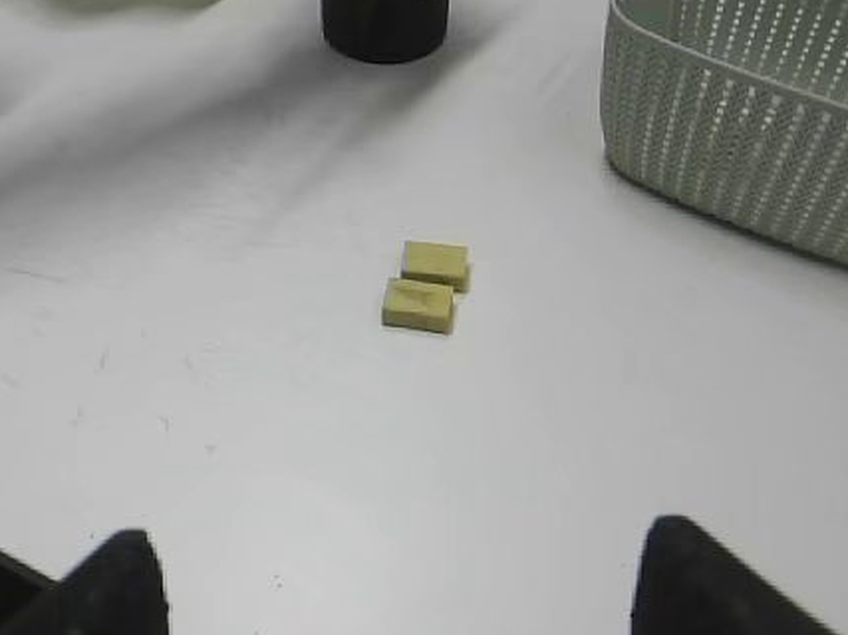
Prompt: Side offset from my fingertips to the yellow eraser at pixel (414, 304)? (in cm) Count left as positive.
Response: -0.9

Prompt: Depth estimate for the yellow eraser at pixel (414, 304), please. (in cm)
Response: 44.3

